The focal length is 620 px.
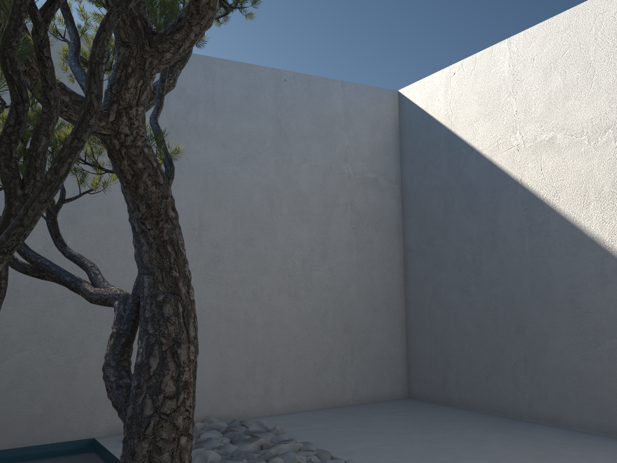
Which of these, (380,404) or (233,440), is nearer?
(233,440)

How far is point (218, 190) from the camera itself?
4691 millimetres

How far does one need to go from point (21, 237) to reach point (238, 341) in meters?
3.83

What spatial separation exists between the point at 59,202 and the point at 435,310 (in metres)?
3.85

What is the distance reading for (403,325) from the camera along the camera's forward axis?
547 centimetres

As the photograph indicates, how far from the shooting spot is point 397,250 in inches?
217

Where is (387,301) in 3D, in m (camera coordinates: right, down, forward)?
(0.69, 0.62, 5.40)

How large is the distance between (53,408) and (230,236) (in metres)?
1.73

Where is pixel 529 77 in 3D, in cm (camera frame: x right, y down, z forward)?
(155, -107, 446)

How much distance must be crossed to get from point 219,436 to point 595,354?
2.46 m

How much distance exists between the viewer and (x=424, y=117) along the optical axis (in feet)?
17.7

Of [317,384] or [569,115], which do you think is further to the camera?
[317,384]

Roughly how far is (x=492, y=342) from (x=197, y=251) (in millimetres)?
2302

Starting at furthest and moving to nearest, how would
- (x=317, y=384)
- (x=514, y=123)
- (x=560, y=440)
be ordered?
1. (x=317, y=384)
2. (x=514, y=123)
3. (x=560, y=440)

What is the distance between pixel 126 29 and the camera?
1.33 meters

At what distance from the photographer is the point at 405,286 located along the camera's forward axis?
217 inches

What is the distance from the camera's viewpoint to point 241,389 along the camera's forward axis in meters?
4.61

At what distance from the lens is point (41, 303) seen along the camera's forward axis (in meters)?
3.96

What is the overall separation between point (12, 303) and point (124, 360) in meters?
2.85

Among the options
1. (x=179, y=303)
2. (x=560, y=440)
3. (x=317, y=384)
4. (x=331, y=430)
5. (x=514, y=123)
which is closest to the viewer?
(x=179, y=303)

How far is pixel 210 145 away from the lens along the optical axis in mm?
4695

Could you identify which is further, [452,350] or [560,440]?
[452,350]

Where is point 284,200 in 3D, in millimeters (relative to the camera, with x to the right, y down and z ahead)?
(-194, -247, 4978)
